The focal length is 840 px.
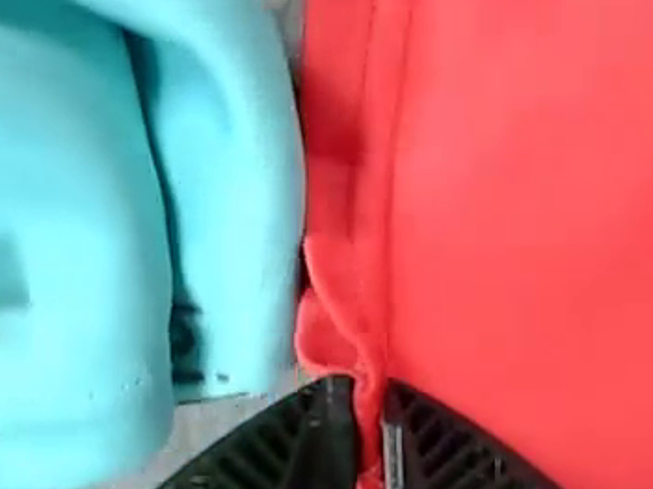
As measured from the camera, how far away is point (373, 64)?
143mm

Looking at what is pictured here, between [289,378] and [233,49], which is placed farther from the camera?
[289,378]

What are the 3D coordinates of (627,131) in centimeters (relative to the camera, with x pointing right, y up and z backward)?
(5.2, 1.9, -14.2)

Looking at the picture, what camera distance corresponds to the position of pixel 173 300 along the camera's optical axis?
148 mm

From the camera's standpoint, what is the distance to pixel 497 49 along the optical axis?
142 millimetres

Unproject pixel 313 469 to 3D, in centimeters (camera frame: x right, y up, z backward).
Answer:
(-0.2, -3.1, -11.7)

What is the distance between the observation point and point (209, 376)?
153 mm

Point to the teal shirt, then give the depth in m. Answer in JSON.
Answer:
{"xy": [47, 106], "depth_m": 0.121}

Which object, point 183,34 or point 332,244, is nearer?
point 183,34

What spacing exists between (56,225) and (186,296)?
0.03m

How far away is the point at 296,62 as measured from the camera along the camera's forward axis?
15.1cm

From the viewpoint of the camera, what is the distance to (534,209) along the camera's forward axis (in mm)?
146

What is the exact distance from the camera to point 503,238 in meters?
0.15

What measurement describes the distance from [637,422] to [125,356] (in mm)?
91

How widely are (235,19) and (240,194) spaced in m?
0.03

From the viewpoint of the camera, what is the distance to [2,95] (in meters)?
0.12

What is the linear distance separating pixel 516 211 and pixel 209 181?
53 mm
